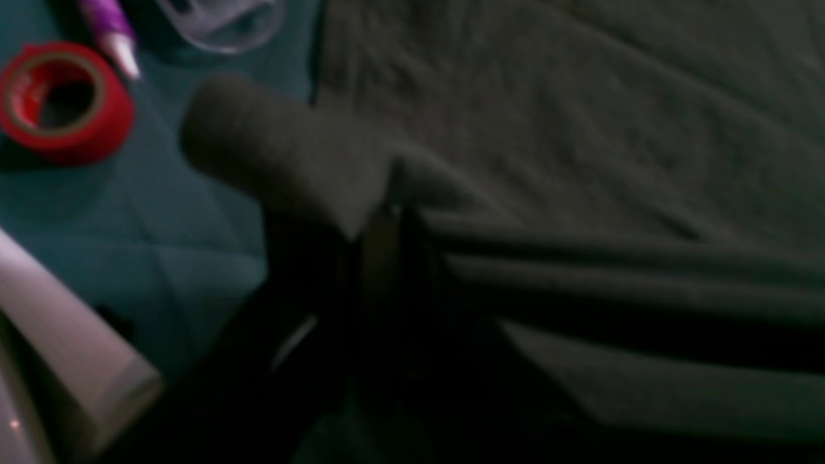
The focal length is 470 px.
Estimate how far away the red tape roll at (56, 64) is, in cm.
18.0
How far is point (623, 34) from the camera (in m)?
0.21
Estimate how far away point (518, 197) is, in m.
0.19
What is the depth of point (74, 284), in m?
0.18
